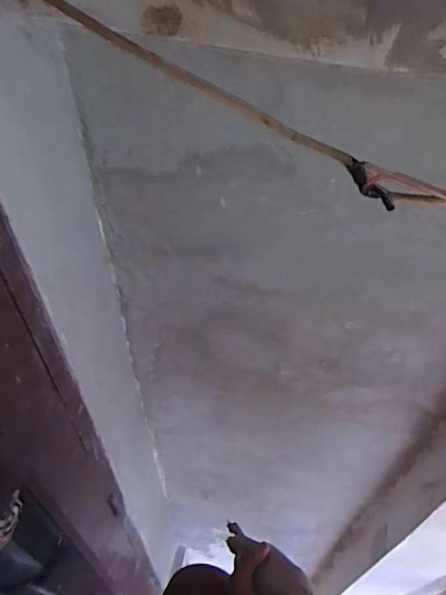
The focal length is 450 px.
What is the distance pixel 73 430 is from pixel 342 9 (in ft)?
2.07

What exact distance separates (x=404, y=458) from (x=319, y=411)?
0.25 meters

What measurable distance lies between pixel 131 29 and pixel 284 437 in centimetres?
93.5

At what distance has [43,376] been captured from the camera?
1.956 feet

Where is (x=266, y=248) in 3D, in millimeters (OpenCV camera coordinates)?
(65, -73, 674)

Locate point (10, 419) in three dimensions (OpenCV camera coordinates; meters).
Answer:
(-0.253, 0.146, 0.534)

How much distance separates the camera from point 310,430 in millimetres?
1022

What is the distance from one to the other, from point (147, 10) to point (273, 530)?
1554mm

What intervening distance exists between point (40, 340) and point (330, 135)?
43.4 cm

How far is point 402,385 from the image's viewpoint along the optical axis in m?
0.83

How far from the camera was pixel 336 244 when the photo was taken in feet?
2.11

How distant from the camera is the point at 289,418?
3.285 ft

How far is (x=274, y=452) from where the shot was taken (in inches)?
44.90

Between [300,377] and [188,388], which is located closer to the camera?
[300,377]

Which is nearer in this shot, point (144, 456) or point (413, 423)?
point (413, 423)

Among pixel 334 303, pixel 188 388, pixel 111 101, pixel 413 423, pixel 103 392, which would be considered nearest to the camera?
pixel 111 101

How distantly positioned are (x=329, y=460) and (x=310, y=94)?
893 mm

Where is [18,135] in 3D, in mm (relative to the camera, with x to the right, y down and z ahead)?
(-220, -173, 499)

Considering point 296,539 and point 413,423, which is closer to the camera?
point 413,423

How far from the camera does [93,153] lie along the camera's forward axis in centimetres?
63.9

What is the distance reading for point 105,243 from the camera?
736 millimetres

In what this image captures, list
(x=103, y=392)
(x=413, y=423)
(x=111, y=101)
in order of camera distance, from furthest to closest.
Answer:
(x=413, y=423) → (x=103, y=392) → (x=111, y=101)

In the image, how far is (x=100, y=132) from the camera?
613 millimetres
